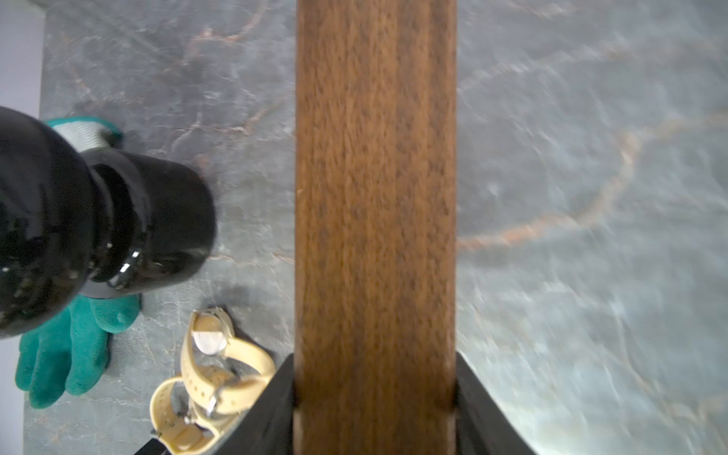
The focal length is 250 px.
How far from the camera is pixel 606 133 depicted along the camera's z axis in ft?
0.42

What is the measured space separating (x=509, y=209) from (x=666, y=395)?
10.8 centimetres

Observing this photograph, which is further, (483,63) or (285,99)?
(285,99)

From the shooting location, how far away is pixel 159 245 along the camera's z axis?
0.16 metres

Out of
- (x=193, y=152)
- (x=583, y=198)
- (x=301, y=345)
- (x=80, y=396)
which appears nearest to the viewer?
(x=301, y=345)

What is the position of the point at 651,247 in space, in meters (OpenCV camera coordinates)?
(0.138, 0.011, 0.123)

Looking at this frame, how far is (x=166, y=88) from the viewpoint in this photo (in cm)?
21.1

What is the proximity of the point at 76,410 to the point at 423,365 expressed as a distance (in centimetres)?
36.6

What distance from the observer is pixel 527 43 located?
0.14 meters

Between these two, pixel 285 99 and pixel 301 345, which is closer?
pixel 301 345

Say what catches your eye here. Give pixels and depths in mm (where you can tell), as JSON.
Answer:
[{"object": "stand", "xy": [373, 176]}, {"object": "cream watch", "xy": [209, 339], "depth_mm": 187}]

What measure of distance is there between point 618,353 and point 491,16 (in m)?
0.18

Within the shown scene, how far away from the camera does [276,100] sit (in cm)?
18.3

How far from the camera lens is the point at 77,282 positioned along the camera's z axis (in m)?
0.13

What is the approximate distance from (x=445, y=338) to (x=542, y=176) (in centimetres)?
11.2

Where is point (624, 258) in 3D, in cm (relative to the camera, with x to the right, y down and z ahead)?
(12.8, 1.6, 12.6)

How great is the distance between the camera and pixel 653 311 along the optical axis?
123 millimetres

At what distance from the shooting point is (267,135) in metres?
0.18
